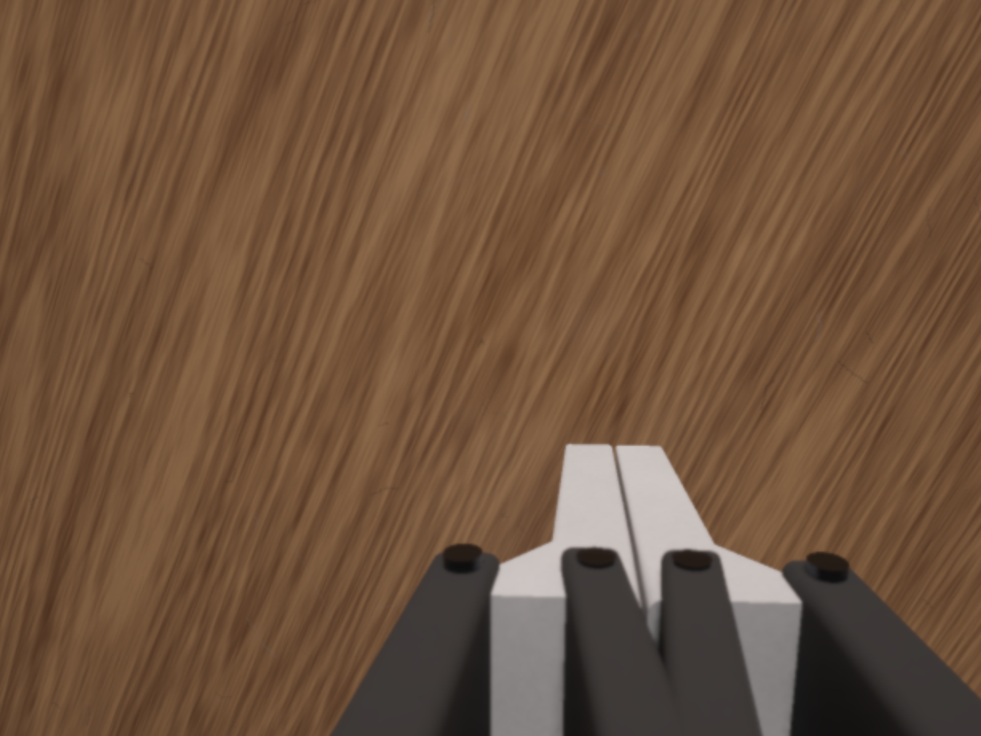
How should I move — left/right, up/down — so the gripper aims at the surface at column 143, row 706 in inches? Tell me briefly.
Go 4.4 inches left and 2.8 inches down.
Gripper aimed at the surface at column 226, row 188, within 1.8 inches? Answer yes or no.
no
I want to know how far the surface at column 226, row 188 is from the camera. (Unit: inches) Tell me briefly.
It's about 6.2 inches away.
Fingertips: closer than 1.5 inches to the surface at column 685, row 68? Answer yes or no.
no
